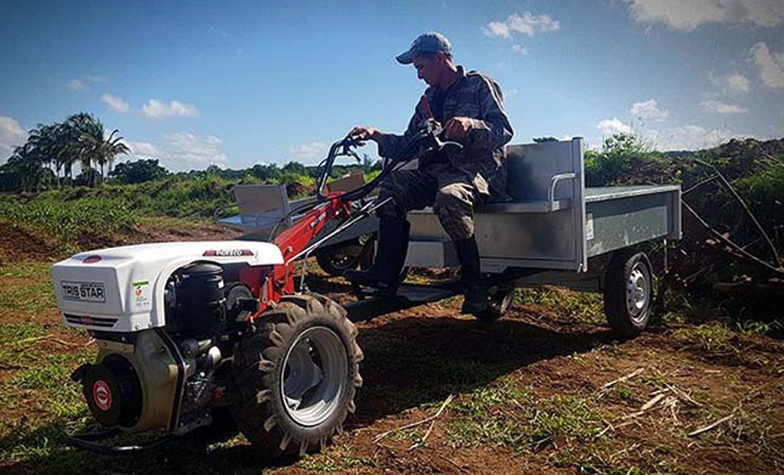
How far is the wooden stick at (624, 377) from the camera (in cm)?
474.2
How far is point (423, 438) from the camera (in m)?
3.66
